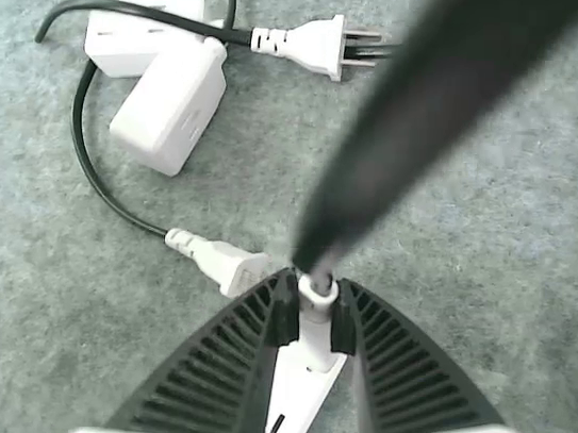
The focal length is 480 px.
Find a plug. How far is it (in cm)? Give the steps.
Pixel: (315, 44)
Endpoints: (306, 68), (323, 20)
Span in the image = √((323 − 306)² + (68 − 20)²) = 51 px
True span ≈ 2.0 cm
Distance from the camera = focal length × true span ÷ span in the image = 480 × 2.0 ÷ 51 = 18.8 cm
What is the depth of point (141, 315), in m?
0.192
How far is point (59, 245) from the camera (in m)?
0.207
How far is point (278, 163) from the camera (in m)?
0.200
